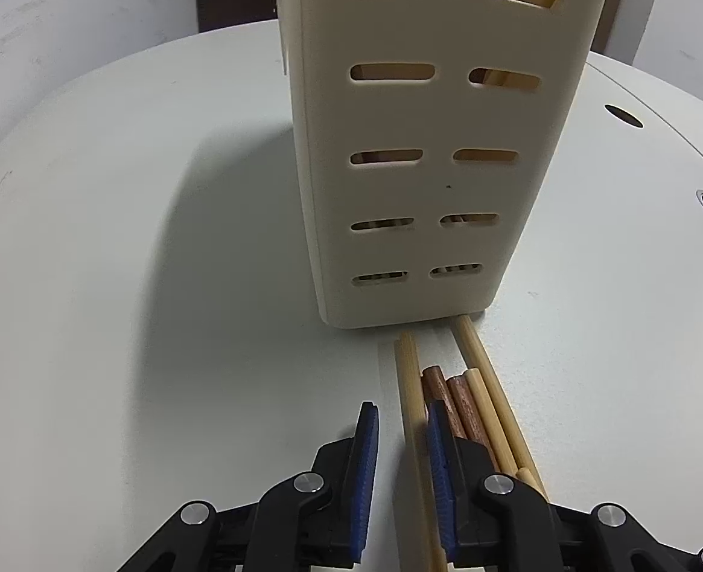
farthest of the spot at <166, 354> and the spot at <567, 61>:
The spot at <166, 354>
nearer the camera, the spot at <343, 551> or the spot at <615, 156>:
The spot at <343, 551>
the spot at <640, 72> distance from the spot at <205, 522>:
1.11 m
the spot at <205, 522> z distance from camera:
0.06 m
